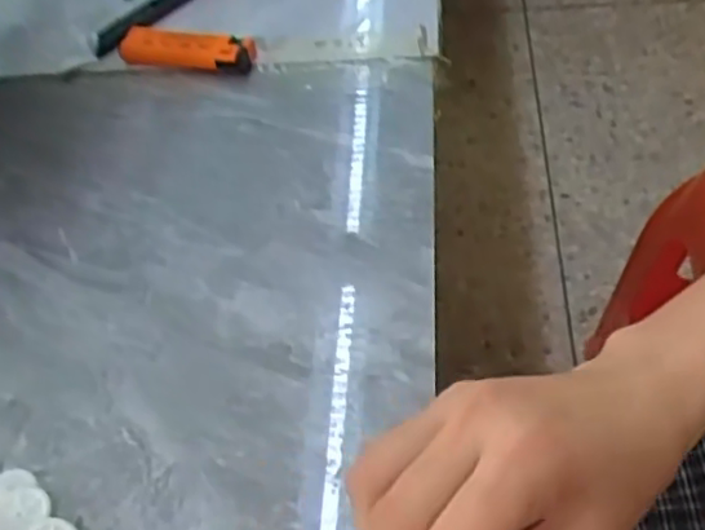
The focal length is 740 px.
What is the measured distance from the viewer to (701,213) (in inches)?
31.38

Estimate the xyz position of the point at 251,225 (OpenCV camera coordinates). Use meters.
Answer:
(-0.050, -0.019, 0.365)

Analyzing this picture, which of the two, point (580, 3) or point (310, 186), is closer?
point (310, 186)

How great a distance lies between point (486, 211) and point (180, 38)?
100.2 cm

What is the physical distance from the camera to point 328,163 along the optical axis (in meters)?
0.387

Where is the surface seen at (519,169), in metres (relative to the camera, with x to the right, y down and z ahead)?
(0.334, -0.189, 1.477)

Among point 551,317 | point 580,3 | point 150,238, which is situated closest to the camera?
point 150,238

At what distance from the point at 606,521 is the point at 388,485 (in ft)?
0.238

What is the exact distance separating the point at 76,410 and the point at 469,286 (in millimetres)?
985

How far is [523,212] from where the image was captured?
54.80 inches

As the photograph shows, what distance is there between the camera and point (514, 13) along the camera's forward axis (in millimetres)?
1848

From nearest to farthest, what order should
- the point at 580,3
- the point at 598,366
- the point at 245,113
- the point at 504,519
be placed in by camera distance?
the point at 504,519
the point at 598,366
the point at 245,113
the point at 580,3

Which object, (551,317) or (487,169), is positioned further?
(487,169)

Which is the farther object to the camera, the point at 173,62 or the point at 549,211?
the point at 549,211

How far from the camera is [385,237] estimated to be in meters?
0.352

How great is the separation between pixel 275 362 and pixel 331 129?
147 millimetres

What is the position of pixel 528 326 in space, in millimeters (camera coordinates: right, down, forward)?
(289, 100, 1212)

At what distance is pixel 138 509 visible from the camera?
0.281 m

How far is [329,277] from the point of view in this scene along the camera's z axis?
33.8 cm

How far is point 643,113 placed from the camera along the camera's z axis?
1.530 metres

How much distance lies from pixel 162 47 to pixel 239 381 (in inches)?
9.38

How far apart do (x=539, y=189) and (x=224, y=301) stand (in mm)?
1185

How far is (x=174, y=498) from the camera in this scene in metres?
0.282
